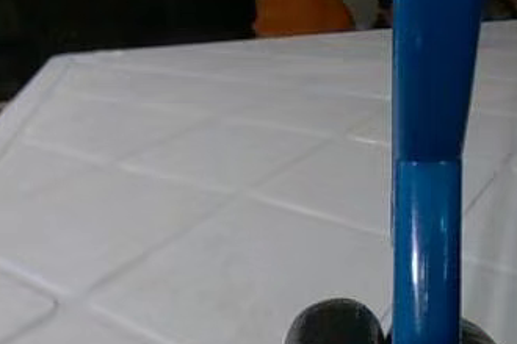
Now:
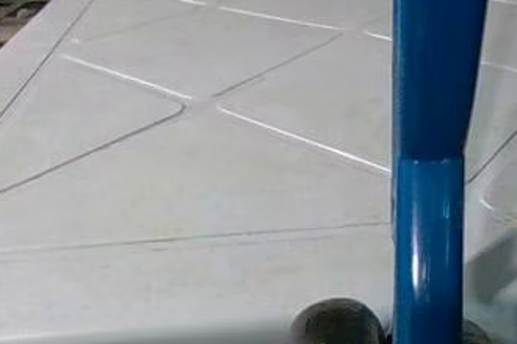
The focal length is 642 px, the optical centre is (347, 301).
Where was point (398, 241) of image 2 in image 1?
on the gripper
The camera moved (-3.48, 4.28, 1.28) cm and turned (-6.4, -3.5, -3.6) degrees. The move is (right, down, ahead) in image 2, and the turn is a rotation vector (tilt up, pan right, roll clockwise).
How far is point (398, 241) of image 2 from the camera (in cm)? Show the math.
Same point in image 1: it moves with the camera, so can't triangulate
Estimated depth ≈ 6.4 cm
